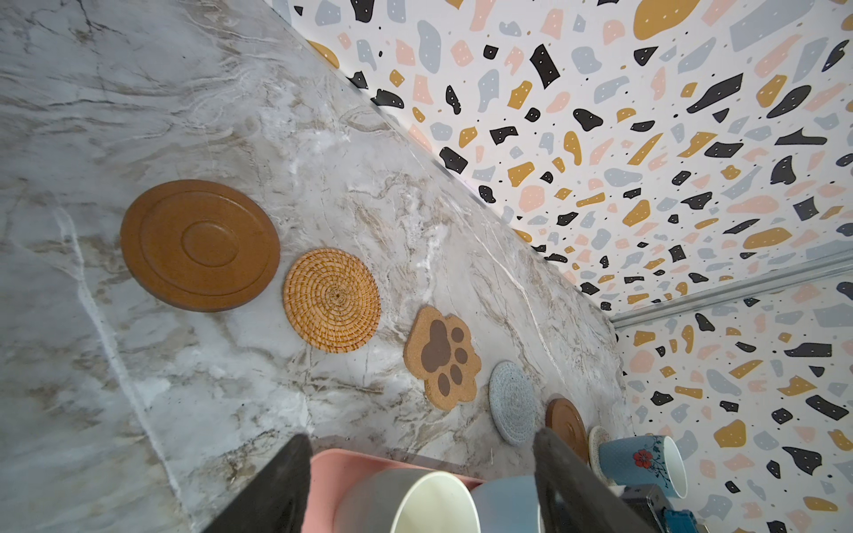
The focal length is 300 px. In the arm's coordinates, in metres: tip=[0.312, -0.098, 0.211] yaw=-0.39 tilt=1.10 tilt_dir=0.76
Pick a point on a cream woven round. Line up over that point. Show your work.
Cream woven round: at (333, 308)
Where the gripper would land: (253, 454)
Error right in the picture ≈ 0.045 m
Error up in the picture ≈ 0.124 m
Picture right, in the arm's axes = (cos(yaw), sin(yaw)) = (cos(-0.39), sin(-0.39)) = (0.925, -0.380)
Picture up, in the arm's axes = (-sin(yaw), cos(yaw)) = (0.380, 0.925)
Move = error right * picture right + error up * picture up = 0.045 * (0.925, -0.380) + 0.124 * (0.380, 0.925) = (0.089, 0.098) m
Goal = tip + move = (0.312, -0.098) + (0.089, 0.098) = (0.401, 0.000) m
Distance to move = sqrt(0.089^2 + 0.098^2) = 0.132 m
Lined up before moving (within 0.02 m)? 0.132 >= 0.02, so no
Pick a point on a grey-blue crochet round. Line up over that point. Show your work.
Grey-blue crochet round: at (511, 389)
Where the gripper would land: (253, 454)
Error right in the picture ≈ 0.330 m
Error up in the picture ≈ 0.075 m
Picture right, in the arm's axes = (cos(yaw), sin(yaw)) = (cos(-0.39), sin(-0.39)) = (0.925, -0.380)
Picture up, in the arm's axes = (-sin(yaw), cos(yaw)) = (0.380, 0.925)
Move = error right * picture right + error up * picture up = 0.330 * (0.925, -0.380) + 0.075 * (0.380, 0.925) = (0.334, -0.056) m
Goal = tip + move = (0.312, -0.098) + (0.334, -0.056) = (0.646, -0.154) m
Distance to move = sqrt(0.334^2 + (-0.056)^2) = 0.339 m
Lined up before moving (within 0.02 m)? 0.339 >= 0.02, so no
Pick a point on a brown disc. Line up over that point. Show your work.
Brown disc: at (200, 237)
Where the gripper would land: (253, 454)
Error right in the picture ≈ -0.078 m
Error up in the picture ≈ 0.151 m
Picture right, in the arm's axes = (cos(yaw), sin(yaw)) = (cos(-0.39), sin(-0.39)) = (0.925, -0.380)
Picture up, in the arm's axes = (-sin(yaw), cos(yaw)) = (0.380, 0.925)
Move = error right * picture right + error up * picture up = -0.078 * (0.925, -0.380) + 0.151 * (0.380, 0.925) = (-0.015, 0.169) m
Goal = tip + move = (0.312, -0.098) + (-0.015, 0.169) = (0.297, 0.071) m
Distance to move = sqrt((-0.015)^2 + 0.169^2) = 0.170 m
Lined up before moving (within 0.02 m)? 0.170 >= 0.02, so no
